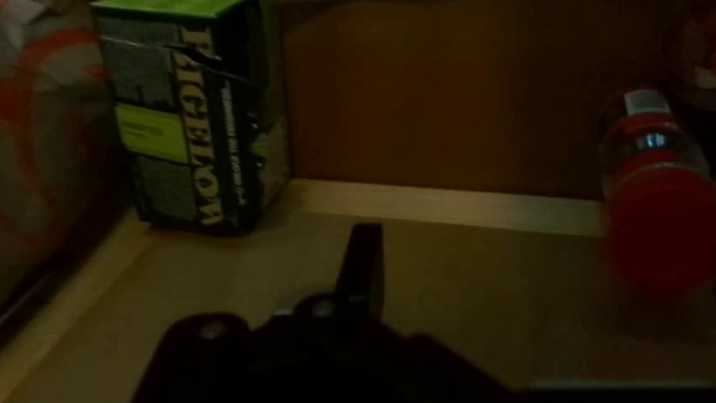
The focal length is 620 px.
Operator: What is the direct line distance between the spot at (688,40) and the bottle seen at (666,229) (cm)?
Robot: roughly 14 cm
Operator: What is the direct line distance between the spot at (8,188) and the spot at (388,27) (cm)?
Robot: roughly 22 cm
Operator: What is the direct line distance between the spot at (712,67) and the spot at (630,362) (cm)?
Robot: roughly 17 cm
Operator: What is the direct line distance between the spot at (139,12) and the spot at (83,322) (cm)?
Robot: roughly 16 cm
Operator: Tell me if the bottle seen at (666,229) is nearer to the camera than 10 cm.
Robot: no
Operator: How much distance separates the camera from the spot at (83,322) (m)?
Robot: roughly 0.35 m
